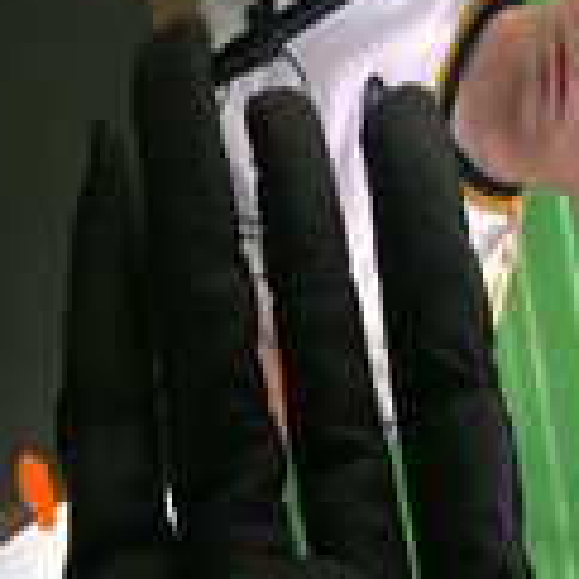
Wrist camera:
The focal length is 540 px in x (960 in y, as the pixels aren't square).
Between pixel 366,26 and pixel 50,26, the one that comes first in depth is pixel 50,26.
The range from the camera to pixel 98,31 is 35.3 cm.
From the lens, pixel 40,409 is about 24.0 cm away.
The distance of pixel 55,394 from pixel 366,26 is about 45.9 cm.
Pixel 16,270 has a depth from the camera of 24.3 cm.
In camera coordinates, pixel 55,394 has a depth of 25.1 cm.
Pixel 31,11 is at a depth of 28.8 cm.
